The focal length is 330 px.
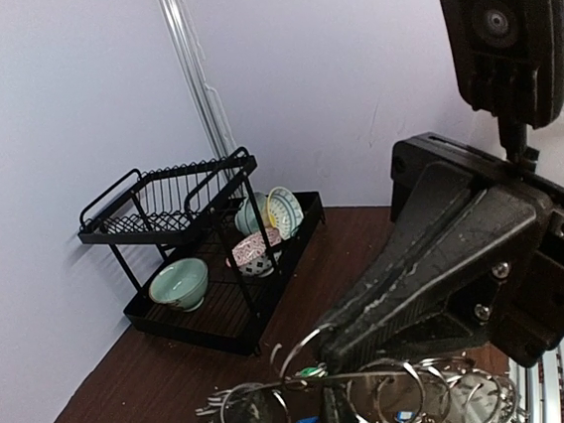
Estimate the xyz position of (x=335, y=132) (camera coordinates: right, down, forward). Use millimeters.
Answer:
(126, -189, 779)

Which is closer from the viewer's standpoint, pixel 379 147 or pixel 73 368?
pixel 73 368

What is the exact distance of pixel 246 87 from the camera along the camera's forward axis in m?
0.81

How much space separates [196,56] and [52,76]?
1.299ft

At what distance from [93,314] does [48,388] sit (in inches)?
7.07

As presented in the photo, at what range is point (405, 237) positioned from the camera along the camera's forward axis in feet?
0.32

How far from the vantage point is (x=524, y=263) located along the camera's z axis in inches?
3.53

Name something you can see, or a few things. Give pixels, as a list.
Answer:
- black wire dish rack (155, 221)

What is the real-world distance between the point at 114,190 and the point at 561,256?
0.67m

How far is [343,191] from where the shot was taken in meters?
0.86

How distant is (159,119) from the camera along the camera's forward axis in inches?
29.35

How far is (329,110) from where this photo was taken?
75.4cm

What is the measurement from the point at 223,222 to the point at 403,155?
770 millimetres

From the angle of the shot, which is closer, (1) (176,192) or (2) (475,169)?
(2) (475,169)

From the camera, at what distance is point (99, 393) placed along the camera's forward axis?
0.49 meters

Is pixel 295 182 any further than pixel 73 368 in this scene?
Yes

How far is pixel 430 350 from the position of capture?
0.10m

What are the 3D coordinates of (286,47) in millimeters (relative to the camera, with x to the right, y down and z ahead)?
(8, -378, 707)
